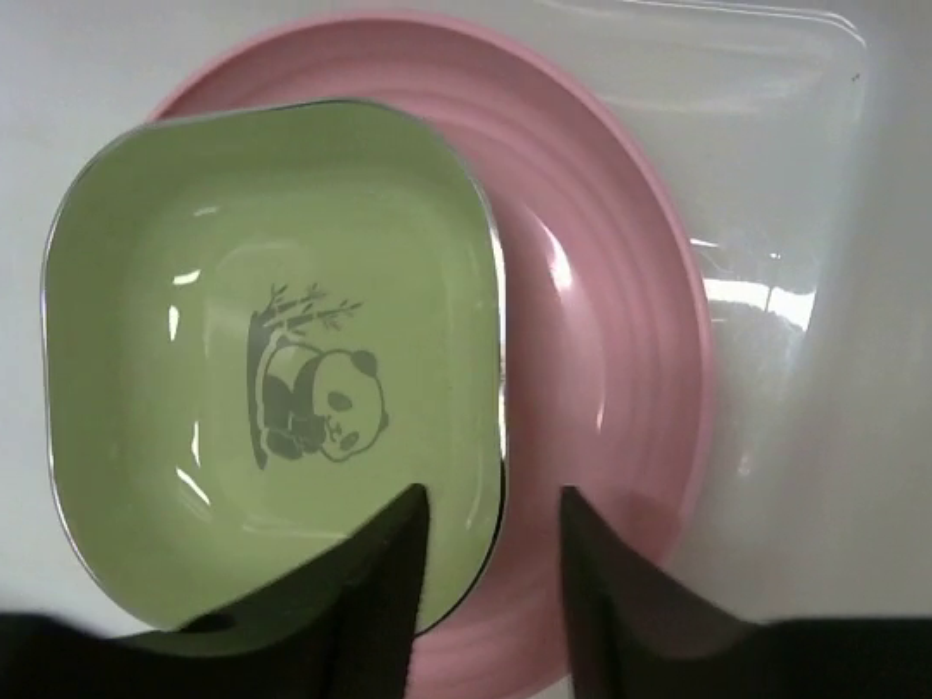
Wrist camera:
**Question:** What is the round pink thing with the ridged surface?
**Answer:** A pink plate

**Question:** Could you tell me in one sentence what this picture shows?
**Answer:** A gripper's dark fingers reach over a rounded-square green dish with a panda design, which sits on a round pink plate beside a clear plastic container.

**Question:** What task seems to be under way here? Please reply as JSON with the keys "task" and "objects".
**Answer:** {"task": "handling stacked dishware with a gripper", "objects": ["green dish", "pink plate"]}

**Question:** If I wanted my jaws lined up with the translucent plastic bin at [798, 207], how far would I slide sideways? Reply in plain English.
**Answer:** Best guess: 7.8 centimetres right.

